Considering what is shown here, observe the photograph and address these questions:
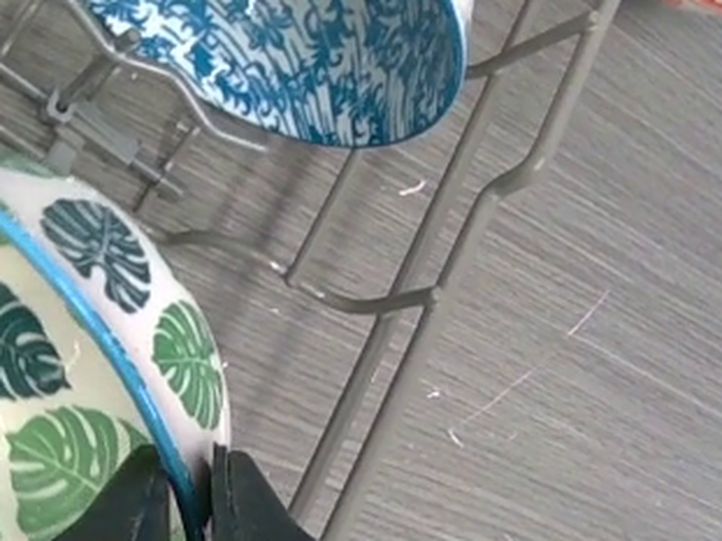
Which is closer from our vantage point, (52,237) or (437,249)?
(52,237)

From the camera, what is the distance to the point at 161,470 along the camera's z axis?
125 millimetres

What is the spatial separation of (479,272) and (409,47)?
0.370ft

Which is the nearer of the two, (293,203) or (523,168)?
(523,168)

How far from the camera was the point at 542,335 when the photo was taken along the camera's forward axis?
1.173 ft

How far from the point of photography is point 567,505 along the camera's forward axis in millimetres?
354

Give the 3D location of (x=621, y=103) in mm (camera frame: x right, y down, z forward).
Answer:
(102, -66, 397)

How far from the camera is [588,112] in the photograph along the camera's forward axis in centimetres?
38.6

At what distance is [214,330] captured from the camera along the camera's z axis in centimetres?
28.1

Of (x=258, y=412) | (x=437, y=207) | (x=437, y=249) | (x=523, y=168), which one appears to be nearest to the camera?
(x=523, y=168)

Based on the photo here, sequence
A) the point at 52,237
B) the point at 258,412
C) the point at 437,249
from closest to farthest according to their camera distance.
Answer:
the point at 52,237, the point at 258,412, the point at 437,249

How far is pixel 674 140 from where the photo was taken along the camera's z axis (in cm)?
41.3

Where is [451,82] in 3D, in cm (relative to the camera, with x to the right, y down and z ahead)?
(2.0, -4.3, 22.2)

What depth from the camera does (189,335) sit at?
0.138 metres

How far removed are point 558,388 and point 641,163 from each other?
104 millimetres

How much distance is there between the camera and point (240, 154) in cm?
29.5

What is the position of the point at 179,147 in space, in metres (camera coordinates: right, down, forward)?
(-0.055, -0.037, 0.277)

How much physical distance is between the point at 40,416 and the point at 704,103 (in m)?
0.337

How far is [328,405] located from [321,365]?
13 mm

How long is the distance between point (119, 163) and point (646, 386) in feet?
0.766

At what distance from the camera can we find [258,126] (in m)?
0.279

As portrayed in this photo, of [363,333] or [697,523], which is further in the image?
[697,523]
